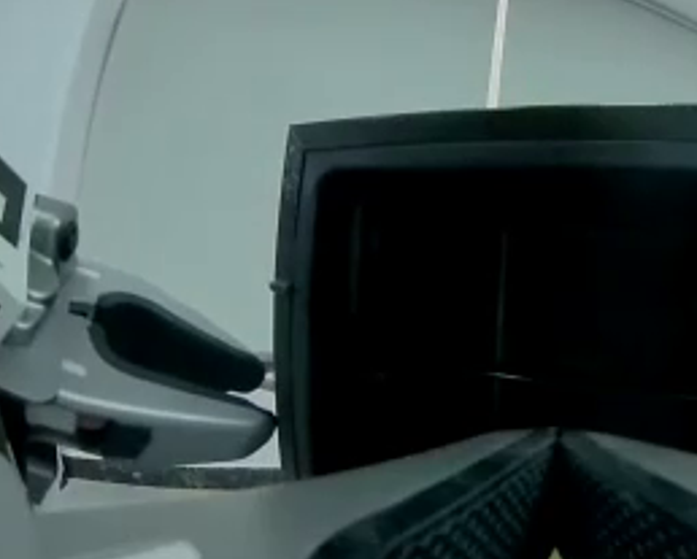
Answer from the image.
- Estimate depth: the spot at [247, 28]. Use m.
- Approximately 1.754 metres.
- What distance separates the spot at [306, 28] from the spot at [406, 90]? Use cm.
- Around 53.0 centimetres, point to point.
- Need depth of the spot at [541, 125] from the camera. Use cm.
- It's about 18.5 centimetres away.
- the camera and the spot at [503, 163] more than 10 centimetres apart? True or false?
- true
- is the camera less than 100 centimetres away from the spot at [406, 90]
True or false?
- false
